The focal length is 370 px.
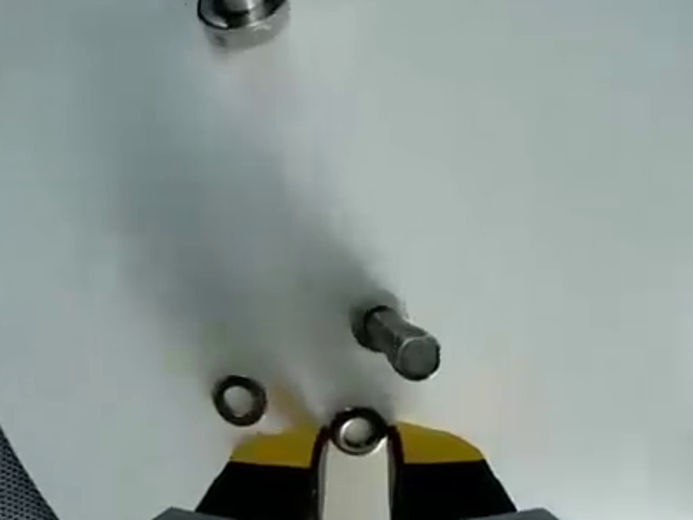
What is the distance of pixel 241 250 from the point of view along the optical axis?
12.0cm

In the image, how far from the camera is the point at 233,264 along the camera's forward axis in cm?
12.0

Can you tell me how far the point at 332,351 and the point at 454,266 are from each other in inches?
1.98

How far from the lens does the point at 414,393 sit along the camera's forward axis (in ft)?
0.39

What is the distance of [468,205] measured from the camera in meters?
0.12

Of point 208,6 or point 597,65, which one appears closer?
point 208,6

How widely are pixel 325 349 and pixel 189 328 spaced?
48mm

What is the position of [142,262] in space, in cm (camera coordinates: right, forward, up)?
(-7.3, 11.8, -0.1)

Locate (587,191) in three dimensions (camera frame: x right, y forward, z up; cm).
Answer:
(9.9, 12.8, 2.9)

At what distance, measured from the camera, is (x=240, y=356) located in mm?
118

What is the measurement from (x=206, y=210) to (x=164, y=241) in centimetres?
1.9

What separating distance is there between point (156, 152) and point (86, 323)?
0.07 m

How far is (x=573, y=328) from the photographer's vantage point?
124mm

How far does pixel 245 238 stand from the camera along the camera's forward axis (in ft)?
0.40

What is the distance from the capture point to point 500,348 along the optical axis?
122mm

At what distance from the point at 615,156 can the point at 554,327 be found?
0.08 metres

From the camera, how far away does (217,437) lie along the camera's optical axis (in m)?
0.12

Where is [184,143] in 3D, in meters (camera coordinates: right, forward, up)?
(-0.059, 0.121, 0.043)

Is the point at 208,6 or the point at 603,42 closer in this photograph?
the point at 208,6
